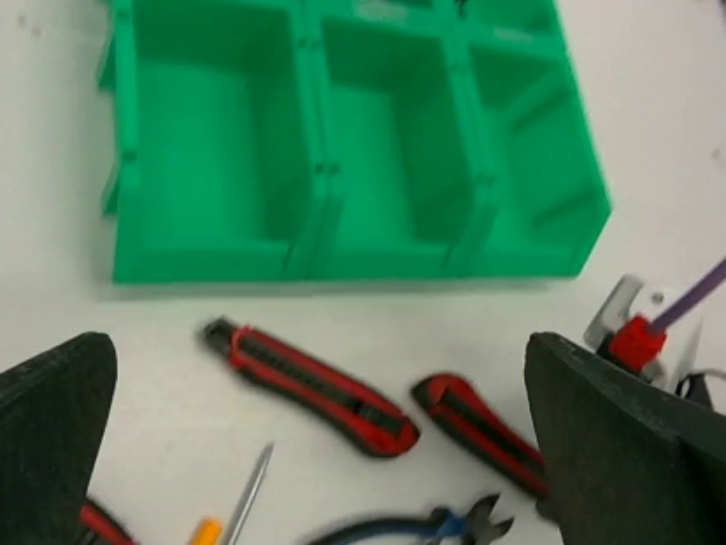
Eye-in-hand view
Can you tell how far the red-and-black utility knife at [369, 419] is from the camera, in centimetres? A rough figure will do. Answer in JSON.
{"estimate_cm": 44}
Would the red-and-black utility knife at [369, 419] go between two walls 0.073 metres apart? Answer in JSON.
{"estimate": true}
